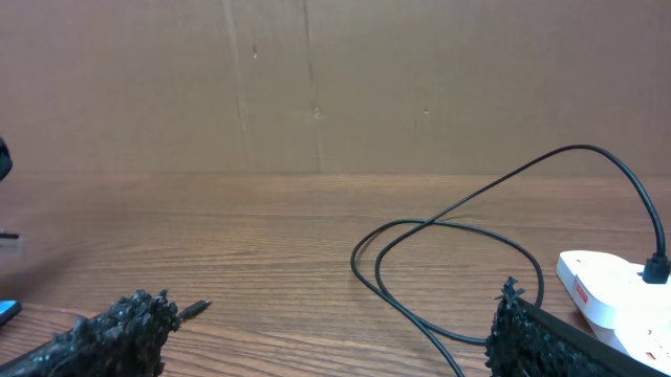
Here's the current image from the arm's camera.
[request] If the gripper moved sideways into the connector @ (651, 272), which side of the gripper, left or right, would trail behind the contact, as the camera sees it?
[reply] left
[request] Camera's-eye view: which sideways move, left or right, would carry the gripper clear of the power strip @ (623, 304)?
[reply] left
